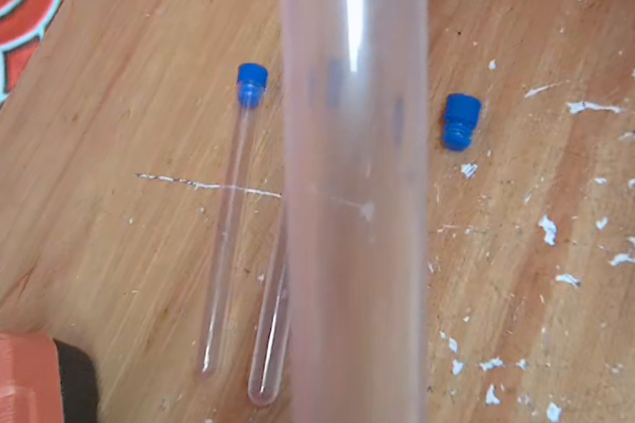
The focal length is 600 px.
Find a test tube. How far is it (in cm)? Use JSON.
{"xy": [251, 74], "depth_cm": 33.7}
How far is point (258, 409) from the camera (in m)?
0.264
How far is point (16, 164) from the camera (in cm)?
43.1
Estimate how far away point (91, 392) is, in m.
0.304
